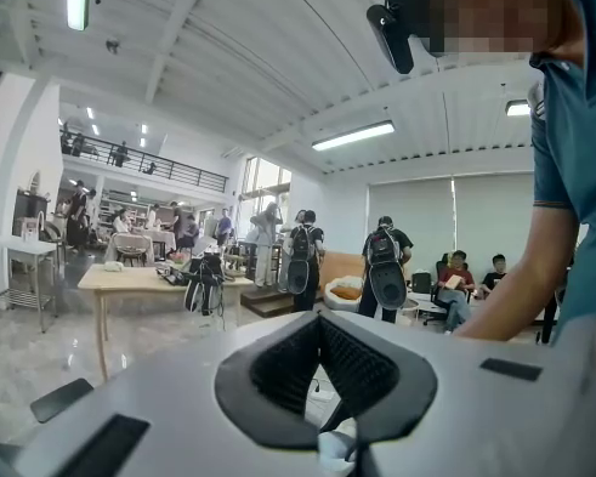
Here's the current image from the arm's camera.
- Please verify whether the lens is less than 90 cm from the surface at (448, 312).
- Nope
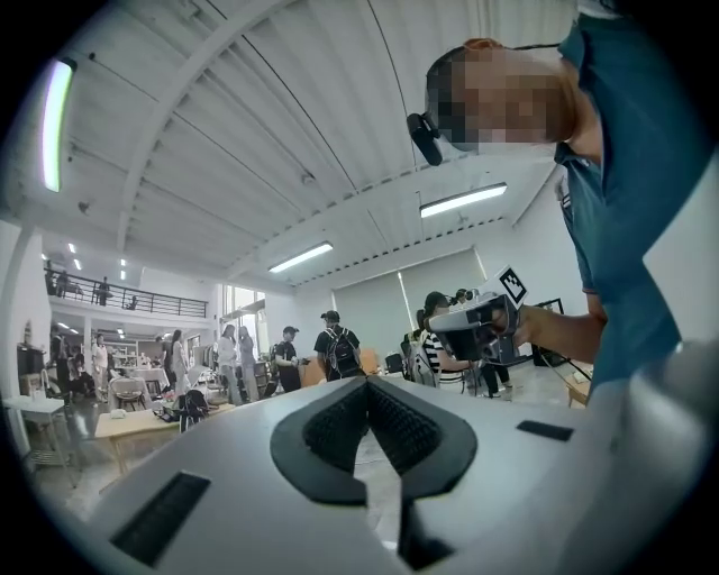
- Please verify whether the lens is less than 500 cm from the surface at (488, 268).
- Yep
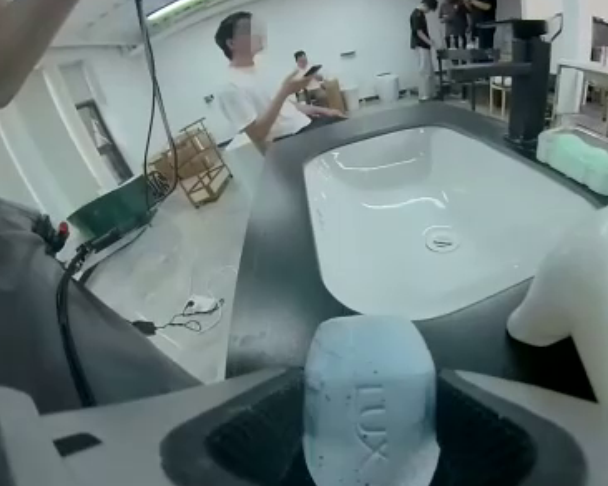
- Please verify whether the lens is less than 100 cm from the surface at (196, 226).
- Nope
